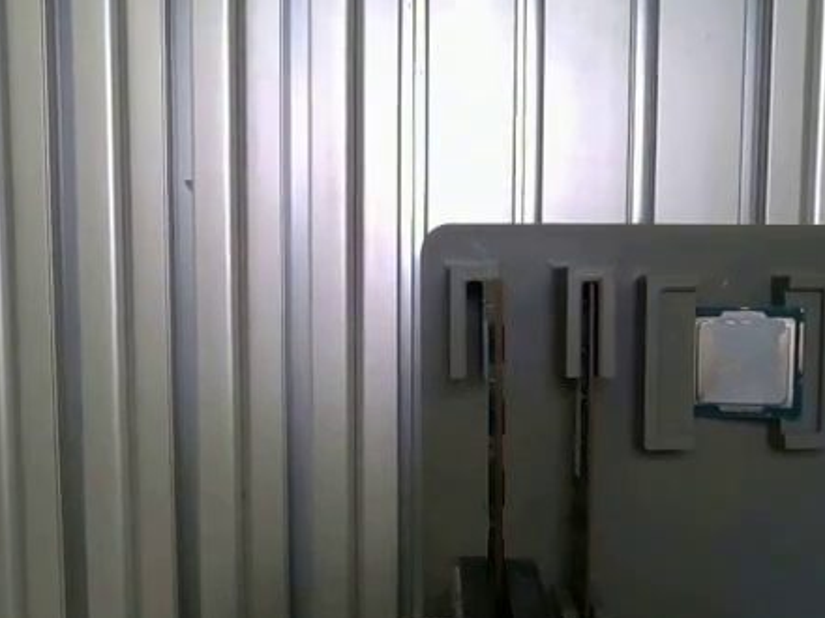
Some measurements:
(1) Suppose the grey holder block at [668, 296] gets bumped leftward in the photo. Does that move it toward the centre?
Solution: Yes.
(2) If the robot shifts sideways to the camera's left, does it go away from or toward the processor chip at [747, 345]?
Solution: Away from.
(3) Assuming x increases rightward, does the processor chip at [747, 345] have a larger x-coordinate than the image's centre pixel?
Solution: Yes.
